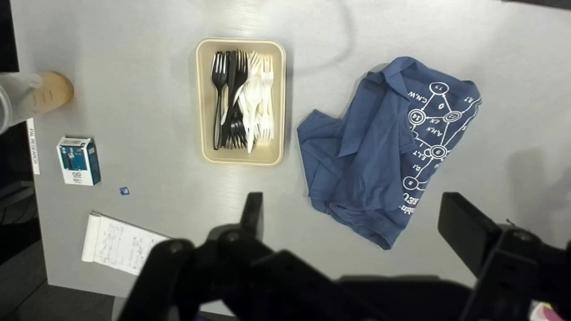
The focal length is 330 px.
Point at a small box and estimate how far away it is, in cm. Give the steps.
Position in the image: (76, 148)
Opposite edges: (75, 138), (82, 184)
Size in pixels = √((82 − 75)² + (184 − 138)²) = 47 px
Physical size ≈ 9.9 cm
Depth = focal length × physical size ÷ size in pixels = 330 × 9.9 ÷ 47 = 69.5 cm
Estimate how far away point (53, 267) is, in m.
0.803
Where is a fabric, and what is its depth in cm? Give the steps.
Position in the image: (375, 152)
Opposite edges: (328, 214), (422, 64)
Size in pixels = √((422 − 328)² + (214 − 64)²) = 177 px
Physical size ≈ 33.2 cm
Depth = focal length × physical size ÷ size in pixels = 330 × 33.2 ÷ 177 = 61.9 cm
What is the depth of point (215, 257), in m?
0.112
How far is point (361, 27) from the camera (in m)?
0.558
